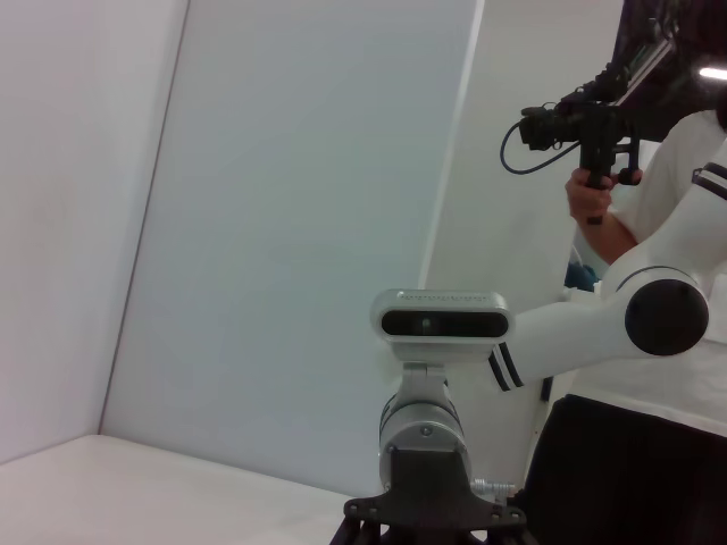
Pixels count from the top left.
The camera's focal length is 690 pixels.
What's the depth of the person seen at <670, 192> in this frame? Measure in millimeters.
About 1090 millimeters.

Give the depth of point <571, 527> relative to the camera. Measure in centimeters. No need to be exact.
Estimated at 98 centimeters.

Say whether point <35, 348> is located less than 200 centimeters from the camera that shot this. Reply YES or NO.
YES

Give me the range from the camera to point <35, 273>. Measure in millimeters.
698 millimeters or so.

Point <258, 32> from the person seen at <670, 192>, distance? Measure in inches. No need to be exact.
Straight line: 26 inches.

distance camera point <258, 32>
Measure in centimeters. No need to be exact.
89 centimeters.

